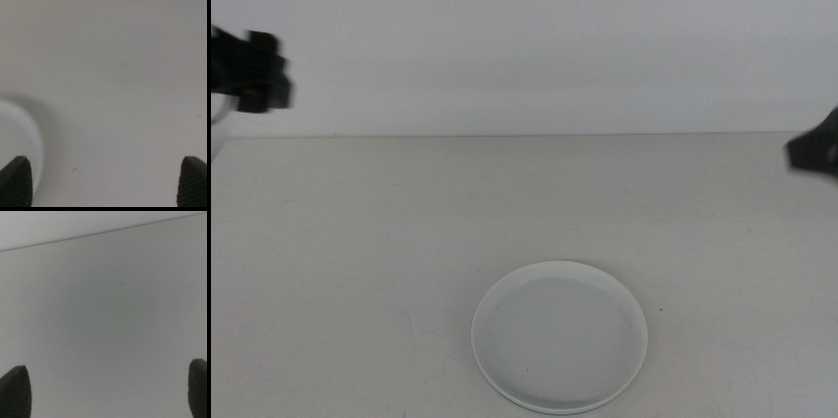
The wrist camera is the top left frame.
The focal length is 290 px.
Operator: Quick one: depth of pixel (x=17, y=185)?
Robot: 9.7 cm
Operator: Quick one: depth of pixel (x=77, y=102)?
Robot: 43.1 cm
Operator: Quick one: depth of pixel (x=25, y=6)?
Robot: 52.3 cm
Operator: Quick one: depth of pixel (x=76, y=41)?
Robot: 48.1 cm
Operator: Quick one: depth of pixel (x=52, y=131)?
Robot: 41.3 cm
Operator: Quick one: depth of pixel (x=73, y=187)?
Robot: 37.7 cm
